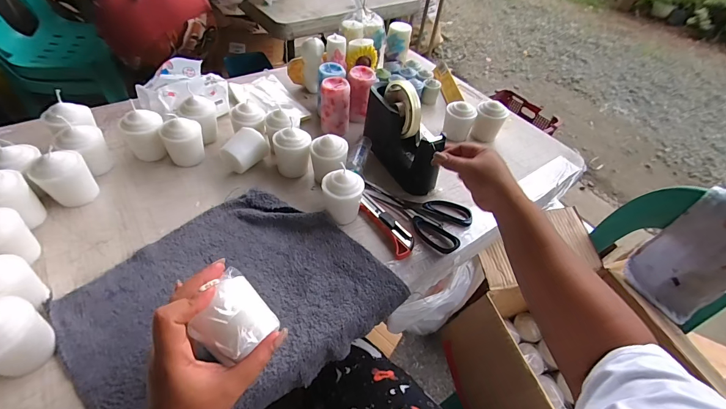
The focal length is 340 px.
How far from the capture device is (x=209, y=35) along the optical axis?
1.143 metres

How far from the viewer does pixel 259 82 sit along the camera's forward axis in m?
0.705

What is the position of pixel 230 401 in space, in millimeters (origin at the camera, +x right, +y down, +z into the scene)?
(-104, 156, 271)

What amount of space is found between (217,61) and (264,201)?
1522mm

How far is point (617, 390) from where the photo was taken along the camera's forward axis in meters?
0.265

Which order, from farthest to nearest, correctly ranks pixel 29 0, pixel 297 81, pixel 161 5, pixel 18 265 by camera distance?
pixel 29 0, pixel 161 5, pixel 297 81, pixel 18 265

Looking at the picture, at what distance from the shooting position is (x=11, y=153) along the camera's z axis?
1.457ft

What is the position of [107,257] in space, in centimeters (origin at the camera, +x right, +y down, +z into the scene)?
(-31.8, 6.6, 42.8)

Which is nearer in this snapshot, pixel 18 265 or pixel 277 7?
pixel 18 265

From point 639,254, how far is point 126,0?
1426mm

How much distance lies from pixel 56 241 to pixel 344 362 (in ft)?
1.380

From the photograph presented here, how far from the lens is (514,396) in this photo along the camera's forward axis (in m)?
0.492

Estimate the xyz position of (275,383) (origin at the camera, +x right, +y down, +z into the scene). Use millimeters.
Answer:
(-91, 186, 357)

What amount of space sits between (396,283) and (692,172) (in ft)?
7.995

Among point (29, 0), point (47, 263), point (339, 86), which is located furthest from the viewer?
point (29, 0)

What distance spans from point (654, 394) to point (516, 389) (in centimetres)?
27.5

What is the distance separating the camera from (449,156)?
468 millimetres

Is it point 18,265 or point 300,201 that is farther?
point 300,201

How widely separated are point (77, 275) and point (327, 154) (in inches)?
13.42

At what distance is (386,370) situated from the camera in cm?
52.2

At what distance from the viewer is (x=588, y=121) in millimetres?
2244

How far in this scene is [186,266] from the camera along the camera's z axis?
16.66 inches

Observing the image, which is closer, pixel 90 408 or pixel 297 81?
pixel 90 408
